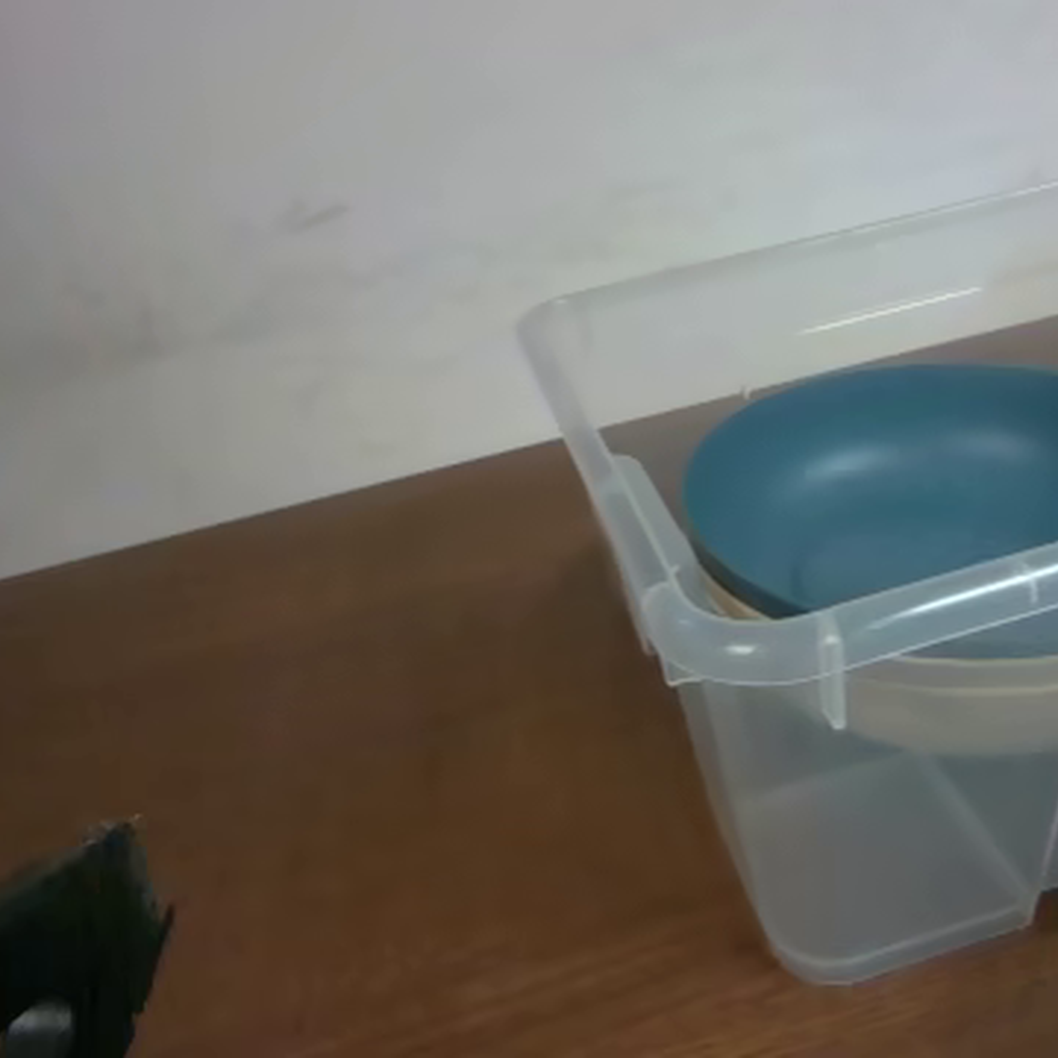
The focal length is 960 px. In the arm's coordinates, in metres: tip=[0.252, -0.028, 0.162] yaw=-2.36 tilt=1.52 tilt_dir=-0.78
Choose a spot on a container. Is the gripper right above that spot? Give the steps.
Container: at (692, 601)
Where the gripper would land: below the picture
Offset right in the picture ≈ 0.011 m
Offset up in the picture ≈ 0.103 m
Picture right, in the arm's axes = (cos(yaw), sin(yaw)) = (cos(-2.36), sin(-2.36)) = (-0.710, -0.704)
Picture up, in the arm's axes = (-sin(yaw), cos(yaw)) = (0.704, -0.710)
Move = offset right × picture right + offset up × picture up = 0.011 × (-0.710, -0.704) + 0.103 × (0.704, -0.710) = (0.065, -0.081) m
Target = tip + move = (0.252, -0.028) + (0.065, -0.081) = (0.317, -0.109) m
Distance to move = √(0.065² + (-0.081)²) = 0.104 m
Lined up (within 0.02 m)? 0.104 ≥ 0.02, so no
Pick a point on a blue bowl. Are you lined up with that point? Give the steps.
Blue bowl: at (971, 486)
Where the gripper would land: below the picture
Offset right in the picture ≈ 0.133 m
Offset up in the picture ≈ 0.305 m
Picture right, in the arm's axes = (cos(yaw), sin(yaw)) = (cos(-2.36), sin(-2.36)) = (-0.710, -0.704)
Picture up, in the arm's axes = (-sin(yaw), cos(yaw)) = (0.704, -0.710)
Move = offset right × picture right + offset up × picture up = 0.133 × (-0.710, -0.704) + 0.305 × (0.704, -0.710) = (0.120, -0.310) m
Target = tip + move = (0.252, -0.028) + (0.120, -0.310) = (0.372, -0.338) m
Distance to move = √(0.120² + (-0.310)²) = 0.332 m
Lined up (within 0.02 m)? 0.332 ≥ 0.02, so no
